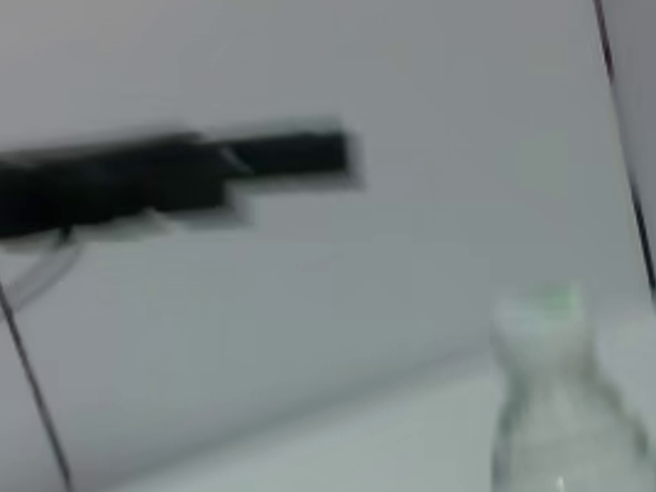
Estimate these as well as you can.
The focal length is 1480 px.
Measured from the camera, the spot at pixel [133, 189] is 456 millimetres away.
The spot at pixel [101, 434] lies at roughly 916 millimetres from the camera.
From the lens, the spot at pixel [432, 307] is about 959 millimetres away.
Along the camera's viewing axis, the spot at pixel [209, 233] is 909 millimetres out.
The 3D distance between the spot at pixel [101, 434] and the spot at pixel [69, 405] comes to 28 millimetres.
